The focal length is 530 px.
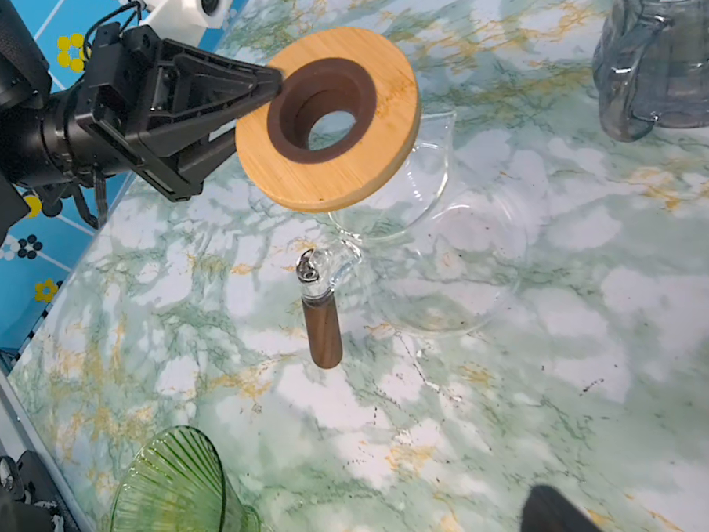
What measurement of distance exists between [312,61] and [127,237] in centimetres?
41.2

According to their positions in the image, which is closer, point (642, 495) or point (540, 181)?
point (642, 495)

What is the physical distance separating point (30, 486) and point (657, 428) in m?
0.515

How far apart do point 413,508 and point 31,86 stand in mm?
335

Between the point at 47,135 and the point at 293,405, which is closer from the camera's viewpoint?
the point at 47,135

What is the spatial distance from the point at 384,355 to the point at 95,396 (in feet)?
1.020

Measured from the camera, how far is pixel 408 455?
0.353 metres

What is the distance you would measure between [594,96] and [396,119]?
0.692 feet

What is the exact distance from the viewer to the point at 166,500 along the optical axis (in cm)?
36.6

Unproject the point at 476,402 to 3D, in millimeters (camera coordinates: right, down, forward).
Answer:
(71, 77, 349)

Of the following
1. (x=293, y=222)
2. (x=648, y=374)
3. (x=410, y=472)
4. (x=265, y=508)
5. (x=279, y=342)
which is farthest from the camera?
(x=293, y=222)

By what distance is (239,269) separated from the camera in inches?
19.24

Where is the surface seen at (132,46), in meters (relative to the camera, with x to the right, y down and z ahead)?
(-0.126, -0.118, 0.273)

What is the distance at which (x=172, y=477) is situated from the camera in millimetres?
362

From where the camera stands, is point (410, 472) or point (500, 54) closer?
point (410, 472)

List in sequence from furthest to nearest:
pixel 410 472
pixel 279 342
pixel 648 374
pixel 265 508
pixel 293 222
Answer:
pixel 293 222 → pixel 279 342 → pixel 265 508 → pixel 410 472 → pixel 648 374

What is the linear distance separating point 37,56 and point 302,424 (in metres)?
0.297

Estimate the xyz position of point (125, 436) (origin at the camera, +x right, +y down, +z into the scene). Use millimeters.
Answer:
(-210, 147, 467)

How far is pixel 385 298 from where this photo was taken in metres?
0.405

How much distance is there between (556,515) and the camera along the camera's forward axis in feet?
0.309

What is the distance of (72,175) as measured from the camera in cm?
30.5

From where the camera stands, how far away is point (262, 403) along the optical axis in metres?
0.416

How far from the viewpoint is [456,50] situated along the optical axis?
0.477 metres
